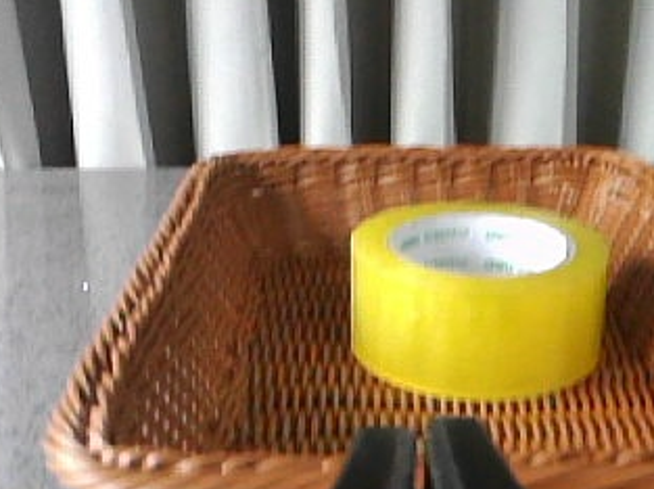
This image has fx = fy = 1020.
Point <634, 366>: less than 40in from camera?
yes
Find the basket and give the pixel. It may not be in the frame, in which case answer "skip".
<122, 383>
